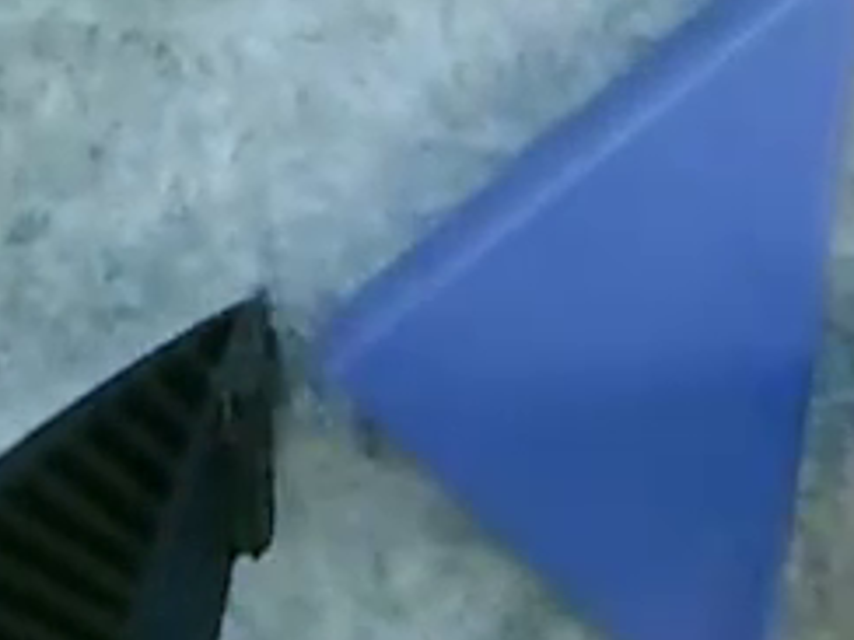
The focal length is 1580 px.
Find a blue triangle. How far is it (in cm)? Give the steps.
Position in the image: (589, 351)
Edges: (406, 255), (824, 323)
Size in the image = √((824 − 406)² + (323 − 255)²) = 423 px
Real size ≈ 2.9 cm
Depth = focal length × real size / size in the image = 1580 × 2.9 / 423 = 10.8 cm
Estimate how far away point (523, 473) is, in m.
0.12
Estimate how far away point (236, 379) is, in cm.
11.3
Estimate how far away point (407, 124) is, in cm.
11.2
